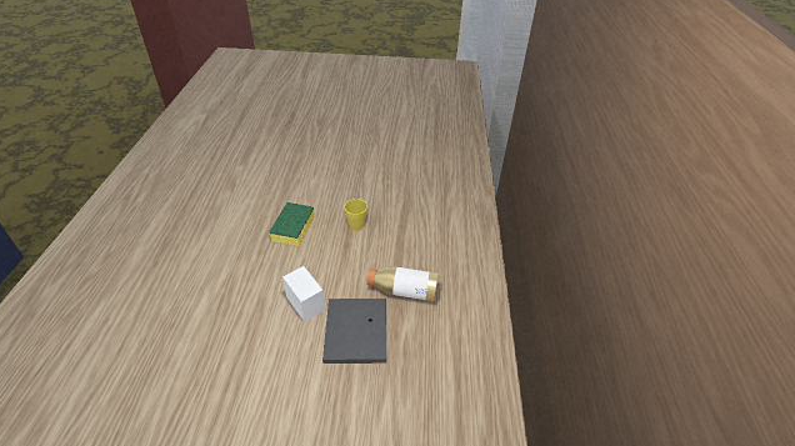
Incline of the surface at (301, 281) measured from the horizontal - 0 deg
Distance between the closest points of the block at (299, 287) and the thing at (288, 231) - 10 cm
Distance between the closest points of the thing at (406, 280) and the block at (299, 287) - 8 cm
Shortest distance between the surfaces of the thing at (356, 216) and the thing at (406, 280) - 12 cm
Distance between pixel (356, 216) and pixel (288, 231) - 14 cm
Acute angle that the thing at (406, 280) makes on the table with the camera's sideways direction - 10 deg
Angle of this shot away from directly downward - 46 deg
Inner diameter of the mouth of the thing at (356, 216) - 4 cm
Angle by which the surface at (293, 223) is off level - 0 deg
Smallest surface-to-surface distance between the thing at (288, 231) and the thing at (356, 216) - 7 cm
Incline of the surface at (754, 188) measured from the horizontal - 90 deg
